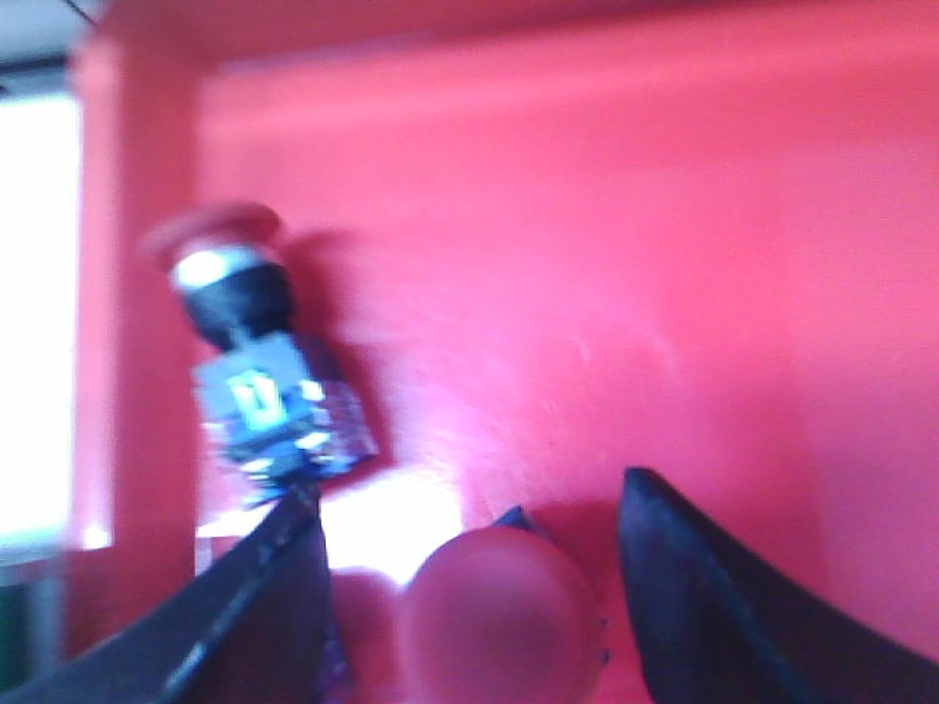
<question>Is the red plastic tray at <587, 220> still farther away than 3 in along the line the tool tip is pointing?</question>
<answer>yes</answer>
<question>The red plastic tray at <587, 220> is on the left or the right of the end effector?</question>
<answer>It's right for the red plastic tray at <587, 220>.</answer>
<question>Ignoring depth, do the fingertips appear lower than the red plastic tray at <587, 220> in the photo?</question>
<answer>Yes.</answer>
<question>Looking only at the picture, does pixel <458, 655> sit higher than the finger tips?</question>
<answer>No.</answer>
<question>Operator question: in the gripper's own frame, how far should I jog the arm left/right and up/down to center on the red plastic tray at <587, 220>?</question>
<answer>It's 1.3 in right and 1.0 in up.</answer>
